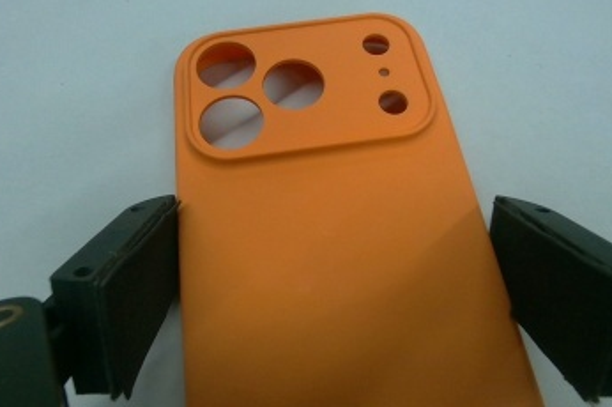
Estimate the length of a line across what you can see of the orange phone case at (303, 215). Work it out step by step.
Physical size: about 6.6 cm
Endpoints: (181, 220), (478, 208)
Size in the image = sqrt((478 - 181)^2 + (220 - 208)^2) = 297 px
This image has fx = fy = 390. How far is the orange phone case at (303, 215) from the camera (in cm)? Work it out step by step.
Depth = focal length * physical size / size in the image = 390 * 6.6 / 297 = 8.7 cm
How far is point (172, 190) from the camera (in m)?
0.11
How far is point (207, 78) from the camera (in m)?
0.11
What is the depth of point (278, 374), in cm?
7.7
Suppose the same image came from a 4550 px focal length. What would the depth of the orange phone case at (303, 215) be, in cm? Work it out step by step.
Depth = focal length * physical size / size in the image = 4550 * 6.6 / 297 = 101.1 cm
